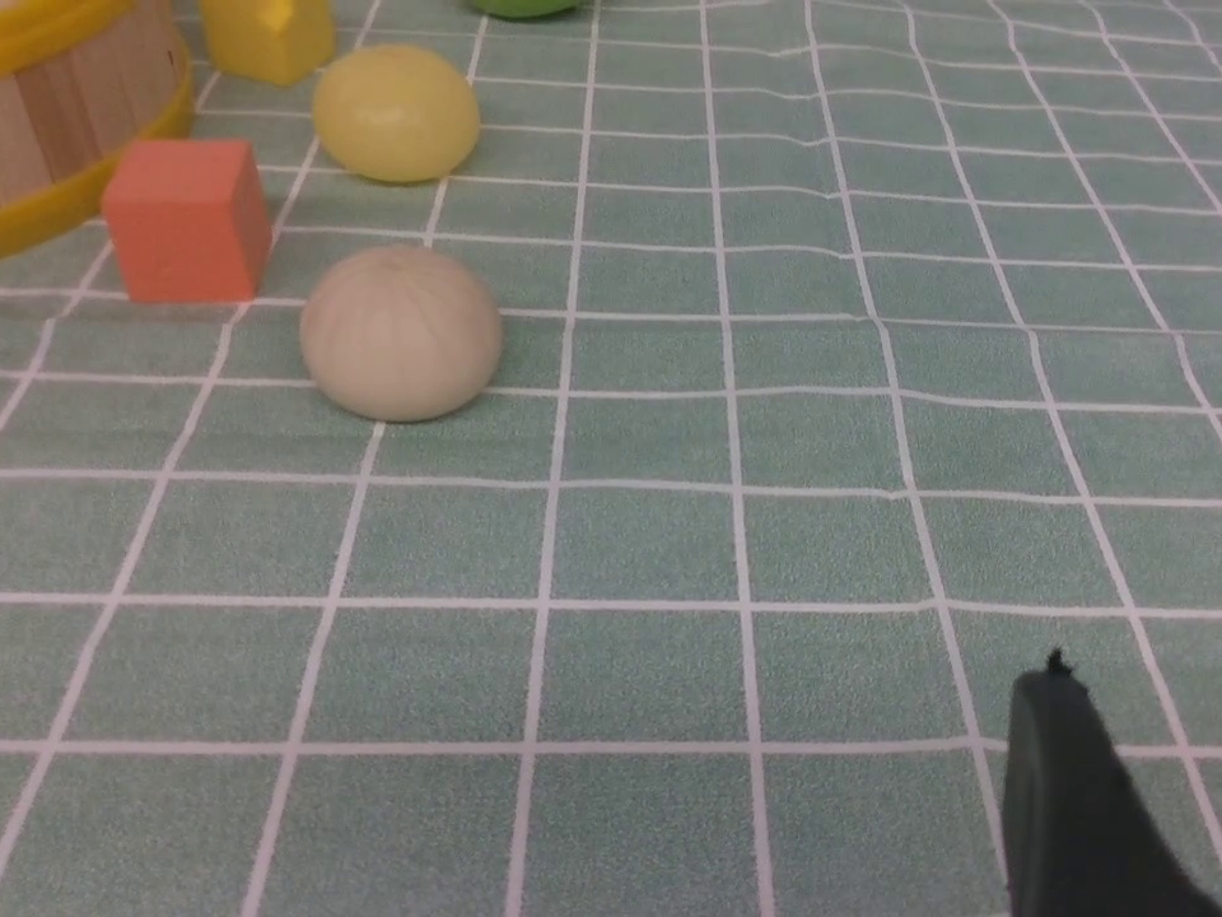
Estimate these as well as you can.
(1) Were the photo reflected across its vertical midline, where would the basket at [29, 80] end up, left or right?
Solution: Right
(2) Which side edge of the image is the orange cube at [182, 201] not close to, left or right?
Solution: Right
